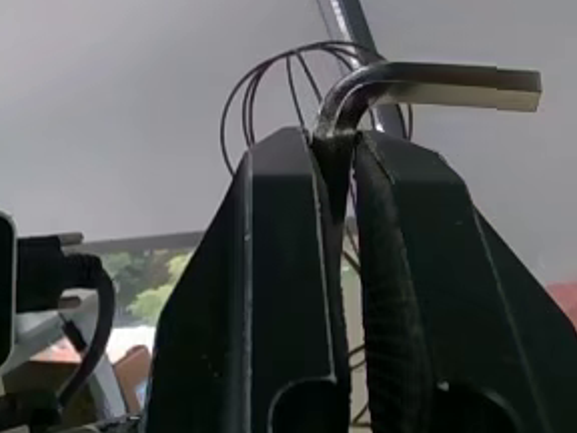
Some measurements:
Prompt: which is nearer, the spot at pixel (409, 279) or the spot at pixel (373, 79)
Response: the spot at pixel (409, 279)

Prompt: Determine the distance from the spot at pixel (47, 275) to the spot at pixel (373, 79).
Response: 14cm

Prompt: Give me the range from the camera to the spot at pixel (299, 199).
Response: 8cm

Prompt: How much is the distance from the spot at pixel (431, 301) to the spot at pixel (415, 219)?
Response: 1cm

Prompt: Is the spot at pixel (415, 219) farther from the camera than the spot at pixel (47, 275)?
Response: no

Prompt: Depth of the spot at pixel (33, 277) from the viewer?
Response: 21cm

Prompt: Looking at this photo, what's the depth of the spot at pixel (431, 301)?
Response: 7cm

